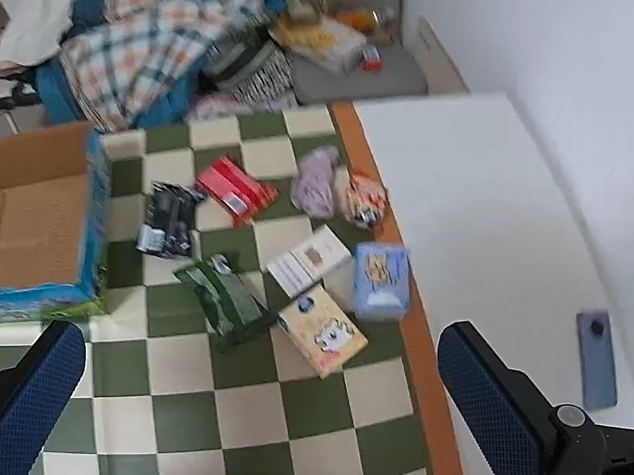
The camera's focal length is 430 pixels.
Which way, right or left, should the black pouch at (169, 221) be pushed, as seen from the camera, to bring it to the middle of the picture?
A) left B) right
B
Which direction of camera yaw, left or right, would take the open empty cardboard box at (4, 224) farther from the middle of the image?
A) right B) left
A
